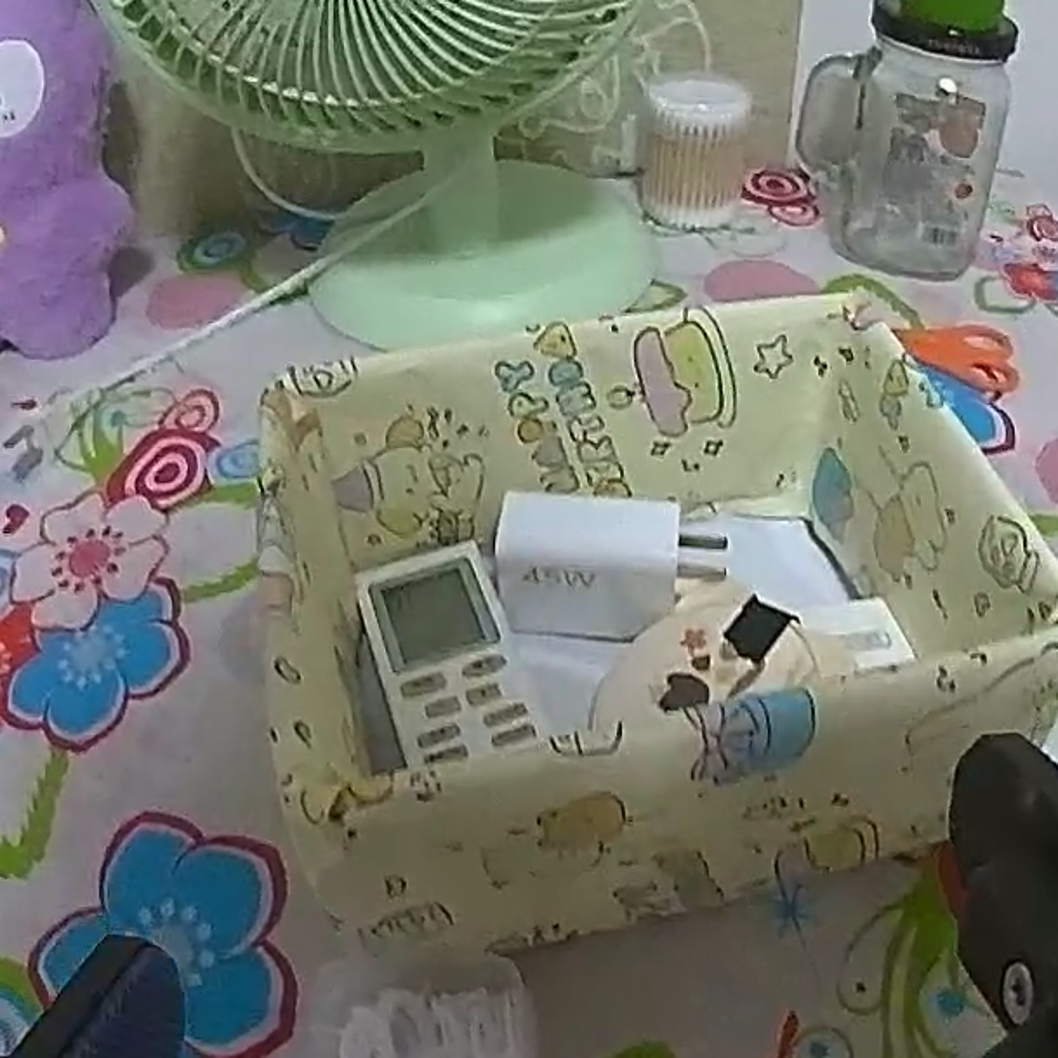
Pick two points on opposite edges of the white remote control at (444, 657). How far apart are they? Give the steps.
Physical size ≈ 4.2 cm
Endpoints: (378, 678), (507, 639)
Size in the image = √((507 − 378)² + (678 − 639)²) = 135 px
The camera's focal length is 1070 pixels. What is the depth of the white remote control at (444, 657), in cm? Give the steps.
Distance from the camera = focal length × physical size / size in the image = 1070 × 4.2 / 135 = 33.3 cm
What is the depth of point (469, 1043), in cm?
26.0
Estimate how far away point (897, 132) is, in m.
0.463
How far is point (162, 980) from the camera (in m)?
0.102
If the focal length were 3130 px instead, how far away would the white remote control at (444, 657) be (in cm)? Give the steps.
Distance from the camera = focal length × physical size / size in the image = 3130 × 4.2 / 135 = 97.4 cm
